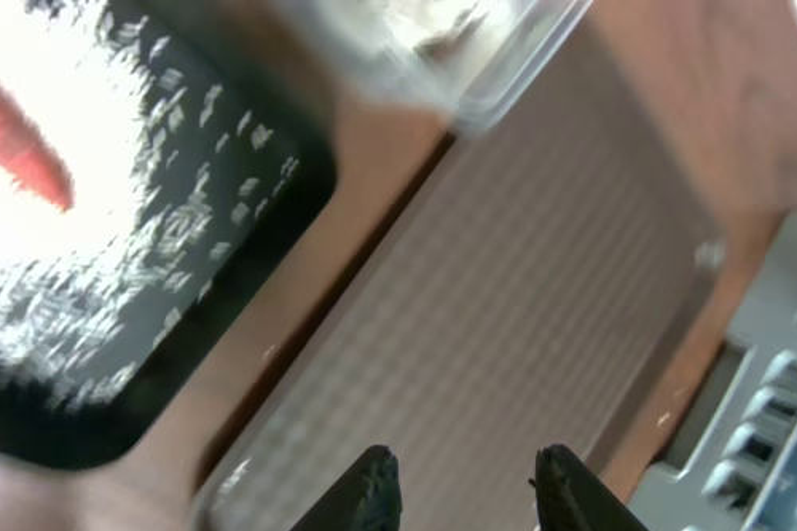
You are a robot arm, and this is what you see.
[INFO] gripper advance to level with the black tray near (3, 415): 0.10 m.
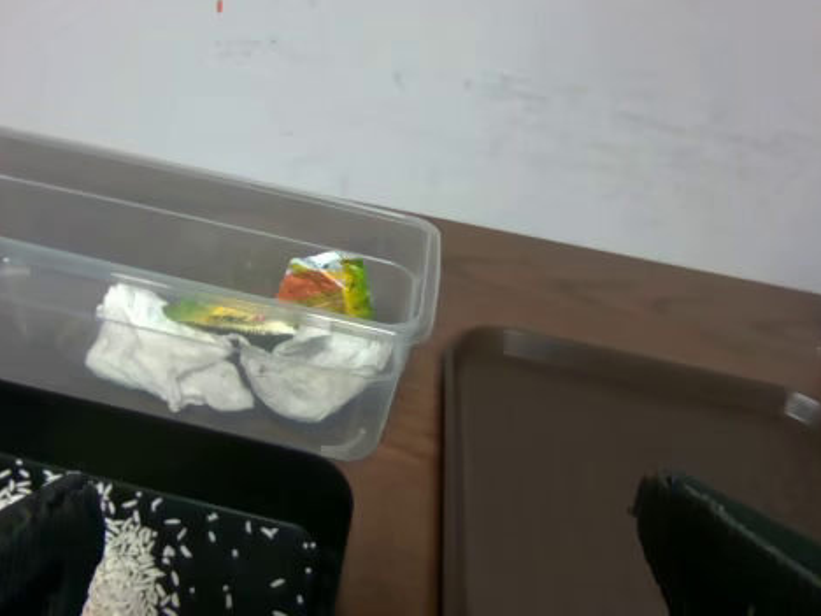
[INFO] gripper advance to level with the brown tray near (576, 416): 0.23 m.
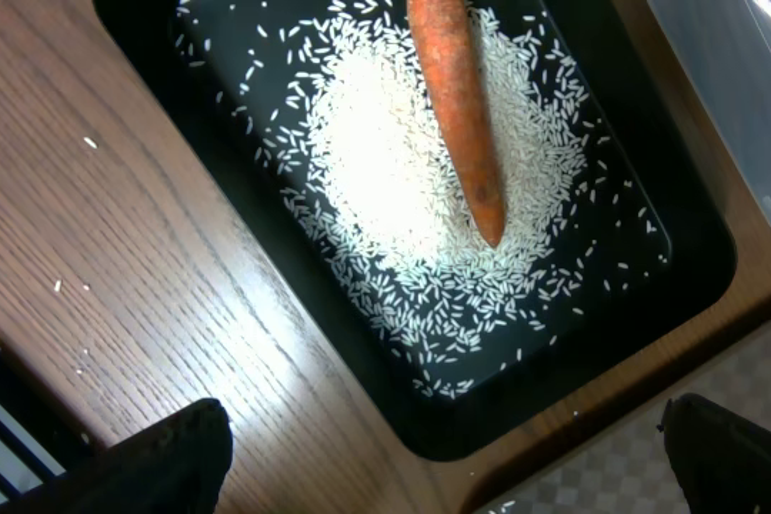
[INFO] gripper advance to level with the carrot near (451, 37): 0.16 m.
